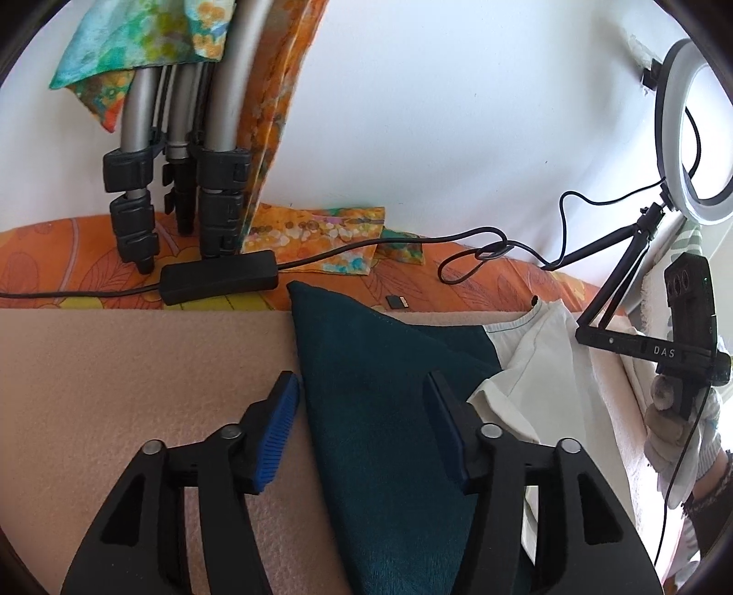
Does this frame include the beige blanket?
Yes

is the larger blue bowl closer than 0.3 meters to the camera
Not in this picture

